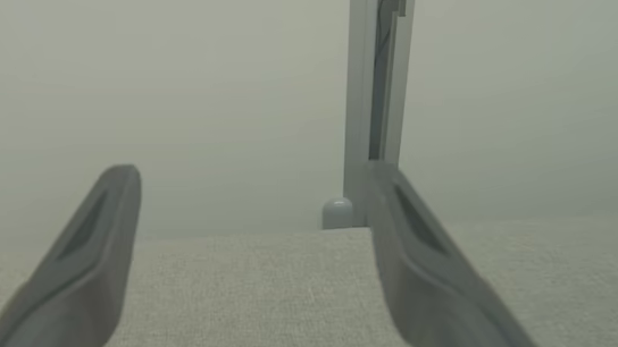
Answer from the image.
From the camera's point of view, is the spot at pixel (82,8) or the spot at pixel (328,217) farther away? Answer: spot at pixel (328,217)
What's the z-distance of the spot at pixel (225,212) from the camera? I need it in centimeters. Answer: 74.5
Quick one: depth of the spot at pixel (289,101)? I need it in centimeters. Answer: 69.1
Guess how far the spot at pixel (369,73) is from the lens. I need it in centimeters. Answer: 69.0
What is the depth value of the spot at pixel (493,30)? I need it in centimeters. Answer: 68.5
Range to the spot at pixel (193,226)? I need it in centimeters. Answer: 74.8
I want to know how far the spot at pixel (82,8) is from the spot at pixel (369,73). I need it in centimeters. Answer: 35.2
